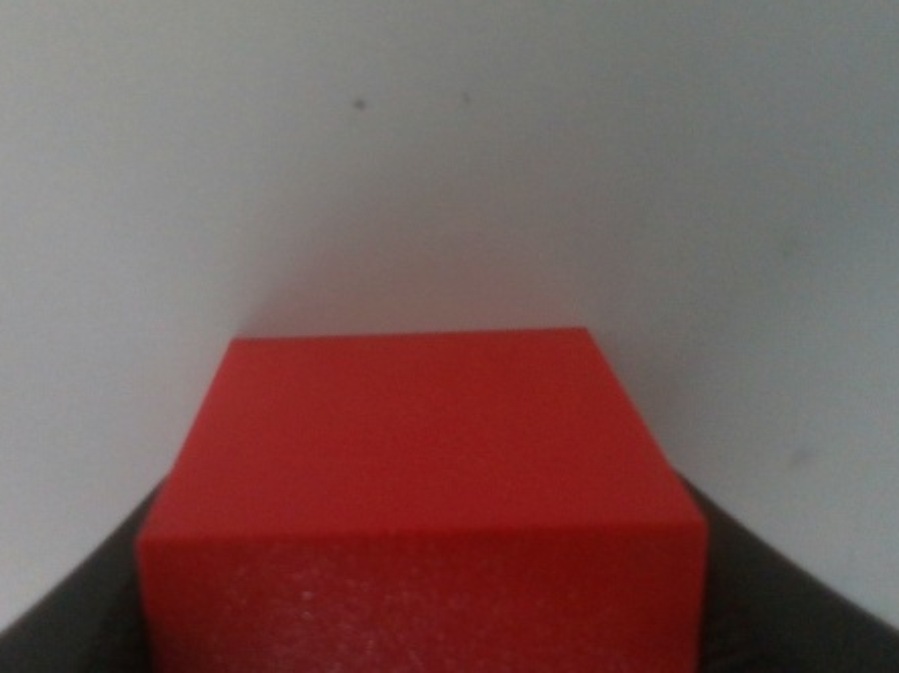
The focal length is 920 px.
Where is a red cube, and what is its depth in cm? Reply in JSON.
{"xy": [426, 517], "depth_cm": 8.3}
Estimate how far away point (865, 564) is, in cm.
14.6
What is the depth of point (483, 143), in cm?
12.9
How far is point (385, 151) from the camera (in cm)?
13.0
